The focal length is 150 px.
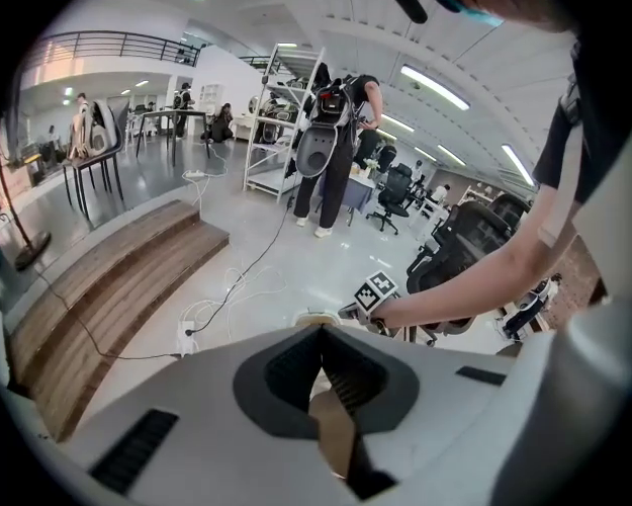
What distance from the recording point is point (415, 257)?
2.199m

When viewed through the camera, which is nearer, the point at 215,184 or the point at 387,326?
the point at 387,326

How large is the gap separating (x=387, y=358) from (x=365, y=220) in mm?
2778

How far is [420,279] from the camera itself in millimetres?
814

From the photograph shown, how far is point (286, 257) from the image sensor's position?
1325 mm

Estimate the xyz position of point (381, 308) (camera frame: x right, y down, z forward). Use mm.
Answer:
(151, 128, 327)

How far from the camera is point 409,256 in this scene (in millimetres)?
2147

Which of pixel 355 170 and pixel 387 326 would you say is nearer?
pixel 387 326

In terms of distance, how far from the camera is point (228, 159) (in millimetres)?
2188

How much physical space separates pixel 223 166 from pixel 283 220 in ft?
4.121

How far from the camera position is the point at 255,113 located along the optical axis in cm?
140.5

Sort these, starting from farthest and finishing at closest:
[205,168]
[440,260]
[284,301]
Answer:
[205,168] > [284,301] > [440,260]

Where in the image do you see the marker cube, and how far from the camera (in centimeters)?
[375, 289], 32.6 centimeters

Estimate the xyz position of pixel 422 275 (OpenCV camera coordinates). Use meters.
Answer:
(0.637, 0.140, 0.805)

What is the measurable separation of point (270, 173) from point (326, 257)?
1889 mm

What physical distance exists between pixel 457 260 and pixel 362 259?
3.519 feet

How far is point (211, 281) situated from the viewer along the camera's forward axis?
36.14 inches

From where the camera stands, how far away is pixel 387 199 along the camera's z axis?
7.892 feet
